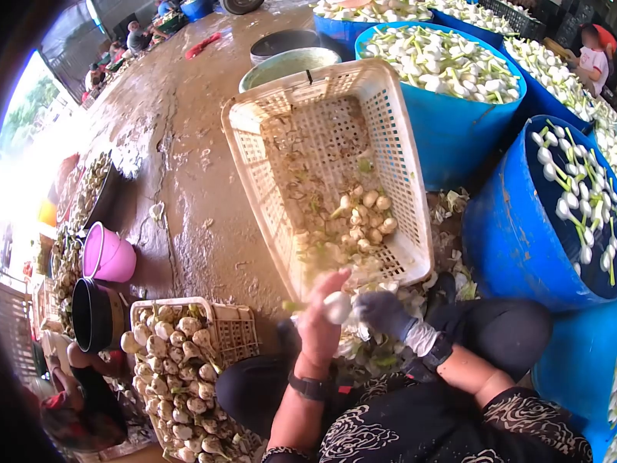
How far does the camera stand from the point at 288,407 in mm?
293

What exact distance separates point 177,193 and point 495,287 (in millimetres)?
1343

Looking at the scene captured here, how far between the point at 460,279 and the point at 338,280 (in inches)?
21.59

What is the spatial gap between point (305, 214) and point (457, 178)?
0.585 metres

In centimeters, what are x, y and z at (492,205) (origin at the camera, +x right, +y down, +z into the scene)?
(48.4, -7.4, 48.8)

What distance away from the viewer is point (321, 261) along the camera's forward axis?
2.267ft

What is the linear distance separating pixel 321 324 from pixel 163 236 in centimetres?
91.0

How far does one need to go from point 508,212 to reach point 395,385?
46.3 cm

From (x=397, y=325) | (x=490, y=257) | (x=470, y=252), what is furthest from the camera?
(x=470, y=252)

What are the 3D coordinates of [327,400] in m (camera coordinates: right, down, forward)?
(0.019, 0.265, 0.303)

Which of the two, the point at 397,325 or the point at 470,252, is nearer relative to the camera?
the point at 397,325

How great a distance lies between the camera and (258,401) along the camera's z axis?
1.002 feet

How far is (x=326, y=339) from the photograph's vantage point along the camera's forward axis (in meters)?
0.327

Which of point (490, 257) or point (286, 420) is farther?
point (490, 257)

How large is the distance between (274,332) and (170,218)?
2.236ft

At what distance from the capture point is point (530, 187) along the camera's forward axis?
1.024 ft

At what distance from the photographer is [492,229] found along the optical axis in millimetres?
480

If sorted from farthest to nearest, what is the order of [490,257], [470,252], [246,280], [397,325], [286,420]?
[246,280] > [470,252] > [490,257] > [397,325] > [286,420]

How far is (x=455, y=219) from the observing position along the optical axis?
2.401 feet

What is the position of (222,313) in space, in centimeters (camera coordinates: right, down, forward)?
(-23.6, 21.3, 57.2)

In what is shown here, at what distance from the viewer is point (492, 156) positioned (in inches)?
24.09

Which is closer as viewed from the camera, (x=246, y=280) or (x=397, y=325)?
(x=397, y=325)

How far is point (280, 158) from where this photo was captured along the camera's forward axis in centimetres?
67.1
